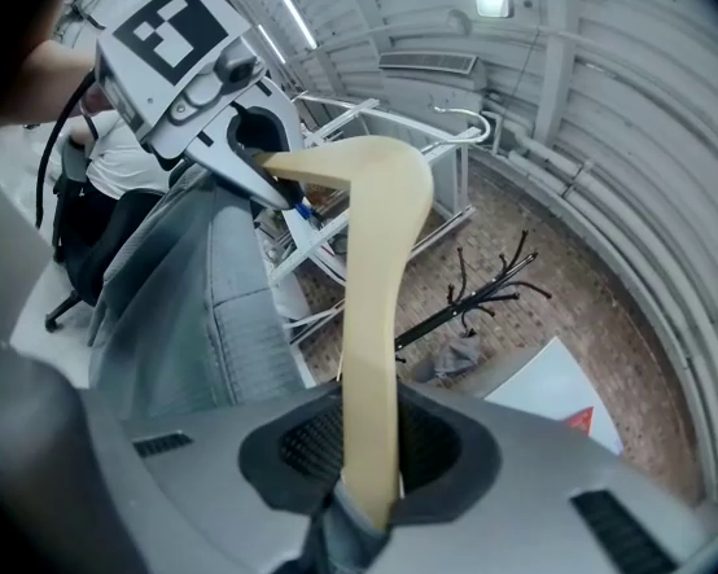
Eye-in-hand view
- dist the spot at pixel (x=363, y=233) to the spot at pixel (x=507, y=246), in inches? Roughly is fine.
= 55
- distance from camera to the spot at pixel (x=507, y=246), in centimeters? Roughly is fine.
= 108
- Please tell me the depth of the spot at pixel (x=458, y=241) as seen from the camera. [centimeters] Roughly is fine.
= 123
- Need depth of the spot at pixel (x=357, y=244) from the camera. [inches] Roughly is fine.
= 4
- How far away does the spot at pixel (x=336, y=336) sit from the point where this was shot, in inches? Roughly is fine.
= 54
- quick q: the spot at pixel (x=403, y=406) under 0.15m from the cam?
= Yes.
